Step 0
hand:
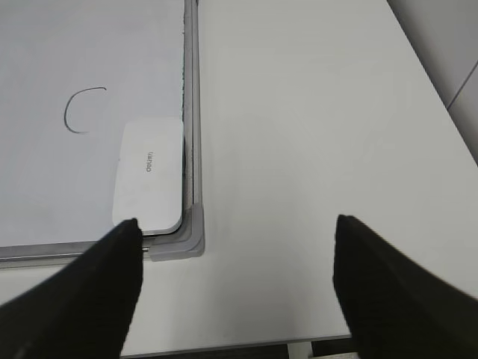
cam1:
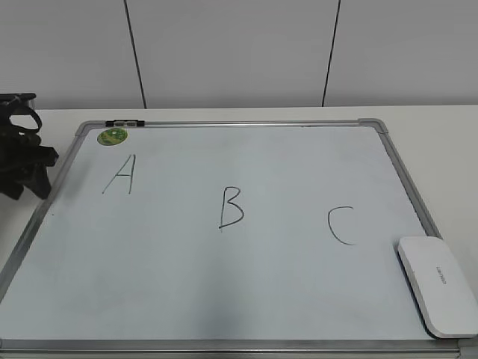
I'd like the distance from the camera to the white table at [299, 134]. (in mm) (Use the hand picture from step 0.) Around 411 mm.
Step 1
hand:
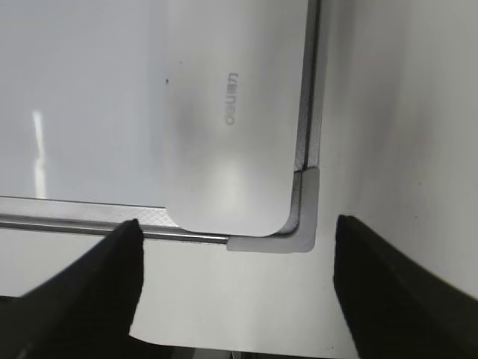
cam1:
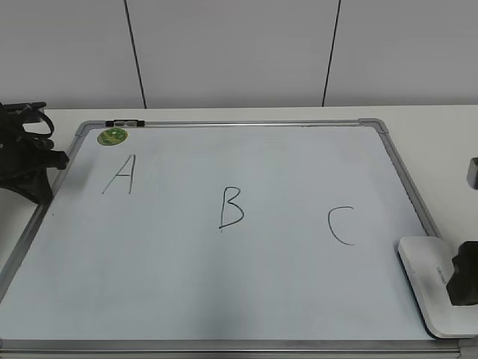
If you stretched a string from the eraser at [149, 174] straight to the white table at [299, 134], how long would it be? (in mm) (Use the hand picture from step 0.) It's about 173 mm.
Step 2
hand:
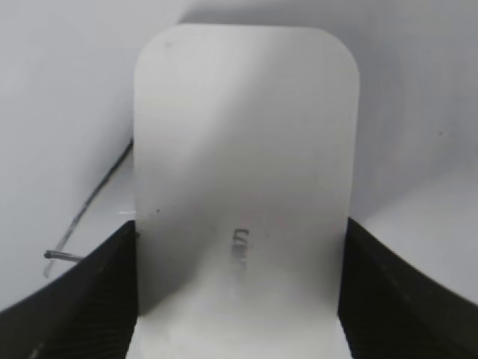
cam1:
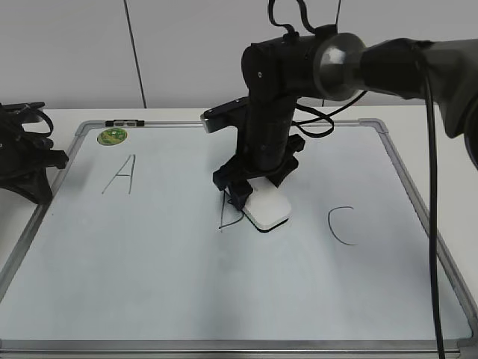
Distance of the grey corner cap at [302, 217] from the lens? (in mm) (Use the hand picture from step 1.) 192 mm, roughly.
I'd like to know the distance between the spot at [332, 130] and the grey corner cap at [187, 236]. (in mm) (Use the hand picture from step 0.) Looks like 203 mm.
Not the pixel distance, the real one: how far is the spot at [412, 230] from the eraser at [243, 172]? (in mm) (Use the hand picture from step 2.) Roughly 80 mm.
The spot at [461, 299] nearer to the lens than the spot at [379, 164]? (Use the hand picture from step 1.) yes
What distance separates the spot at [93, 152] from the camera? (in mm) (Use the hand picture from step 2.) About 136 mm from the camera.
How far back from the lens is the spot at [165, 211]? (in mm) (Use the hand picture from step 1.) Maybe 204 mm.
